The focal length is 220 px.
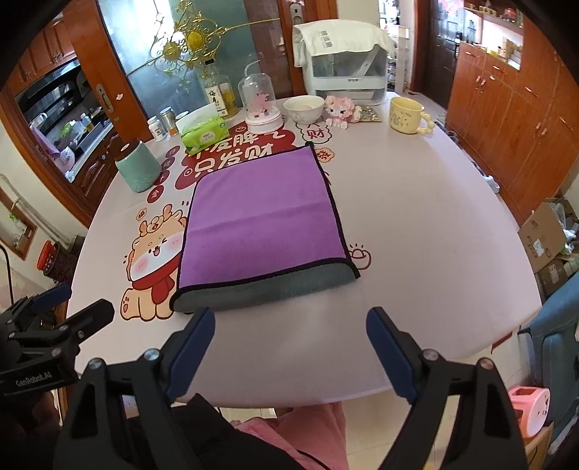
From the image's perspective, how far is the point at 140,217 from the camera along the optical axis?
46.3cm

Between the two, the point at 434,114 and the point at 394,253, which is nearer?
the point at 394,253

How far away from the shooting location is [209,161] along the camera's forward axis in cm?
52.7

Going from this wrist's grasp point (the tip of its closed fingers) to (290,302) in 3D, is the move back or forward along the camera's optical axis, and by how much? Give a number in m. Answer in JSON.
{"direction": "forward", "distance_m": 0.185}

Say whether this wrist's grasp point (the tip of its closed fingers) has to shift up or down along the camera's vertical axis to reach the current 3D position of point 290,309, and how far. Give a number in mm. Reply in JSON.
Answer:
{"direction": "down", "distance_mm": 51}

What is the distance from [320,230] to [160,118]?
789mm

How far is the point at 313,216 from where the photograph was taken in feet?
1.251

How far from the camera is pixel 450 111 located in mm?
1440

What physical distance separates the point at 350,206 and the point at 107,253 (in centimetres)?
58.8

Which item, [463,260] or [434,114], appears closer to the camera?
[463,260]

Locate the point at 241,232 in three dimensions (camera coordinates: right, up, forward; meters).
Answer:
(-0.087, 0.029, 0.385)

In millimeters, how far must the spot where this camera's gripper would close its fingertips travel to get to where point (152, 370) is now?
86

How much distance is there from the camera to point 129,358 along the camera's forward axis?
291 mm

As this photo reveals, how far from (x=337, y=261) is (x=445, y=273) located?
18.8cm

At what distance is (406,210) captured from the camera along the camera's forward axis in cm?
36.5

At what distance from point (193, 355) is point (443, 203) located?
468 millimetres

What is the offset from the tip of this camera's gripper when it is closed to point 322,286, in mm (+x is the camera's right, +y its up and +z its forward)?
(45, -17, 180)

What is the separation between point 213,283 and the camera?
0.327 metres

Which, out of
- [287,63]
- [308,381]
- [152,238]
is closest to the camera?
[308,381]

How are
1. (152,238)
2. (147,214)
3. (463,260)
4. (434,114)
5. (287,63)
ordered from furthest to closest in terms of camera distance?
(434,114) → (287,63) → (147,214) → (152,238) → (463,260)

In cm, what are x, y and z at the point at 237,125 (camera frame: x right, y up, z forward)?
(-17.0, 39.1, 61.2)

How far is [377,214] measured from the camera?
1.211ft

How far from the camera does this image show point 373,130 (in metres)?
0.507

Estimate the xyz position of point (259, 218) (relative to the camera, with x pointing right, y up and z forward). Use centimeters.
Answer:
(-5.6, 5.5, 39.5)

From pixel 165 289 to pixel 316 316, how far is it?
27.0cm

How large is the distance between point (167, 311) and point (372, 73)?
80.3cm

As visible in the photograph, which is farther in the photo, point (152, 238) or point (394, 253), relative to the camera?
point (152, 238)
